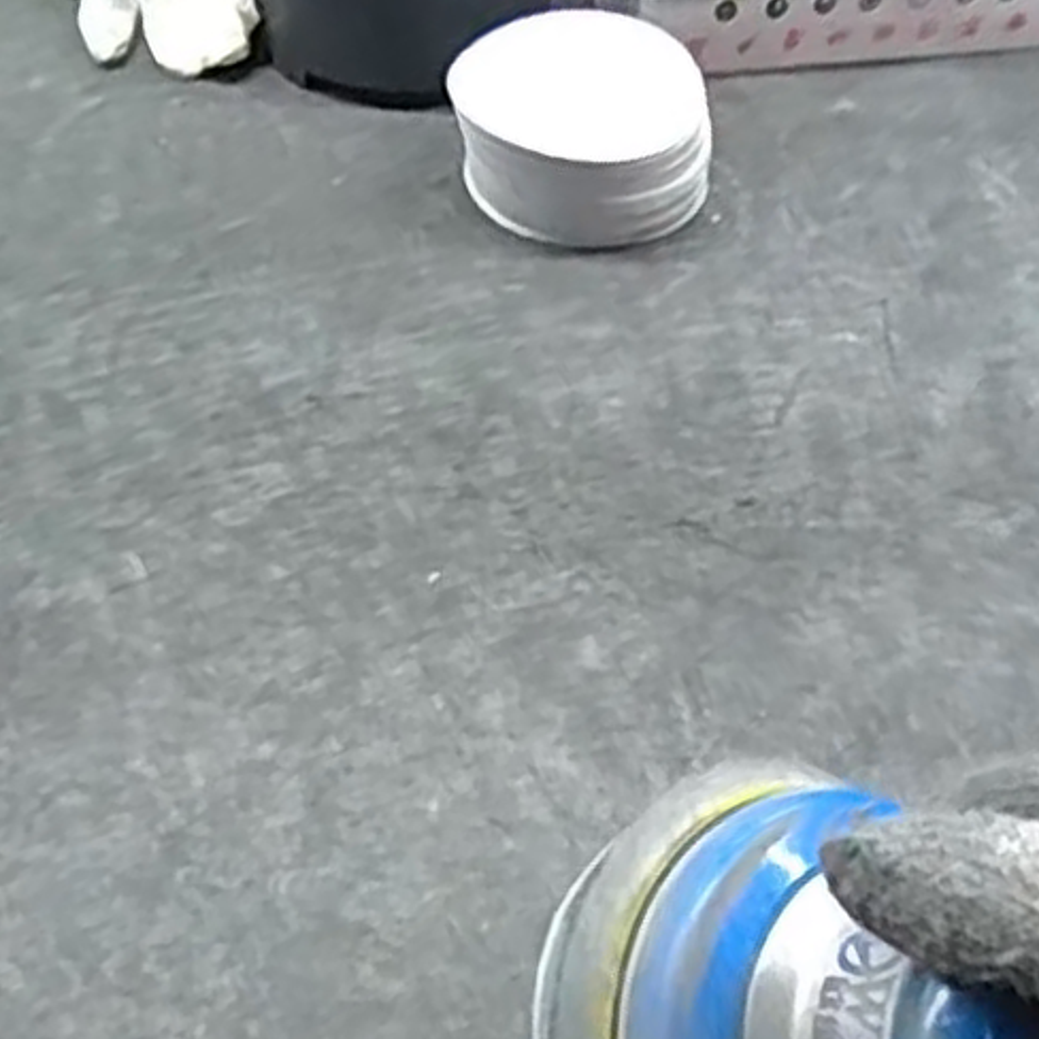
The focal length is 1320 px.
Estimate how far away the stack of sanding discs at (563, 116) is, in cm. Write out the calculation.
Endpoints: (458, 129), (712, 129)
Real size ~ 12.4 cm
Size in the image = 712 - 458 = 254 px
Depth = focal length * real size / size in the image = 1320 * 12.4 / 254 = 64.4 cm
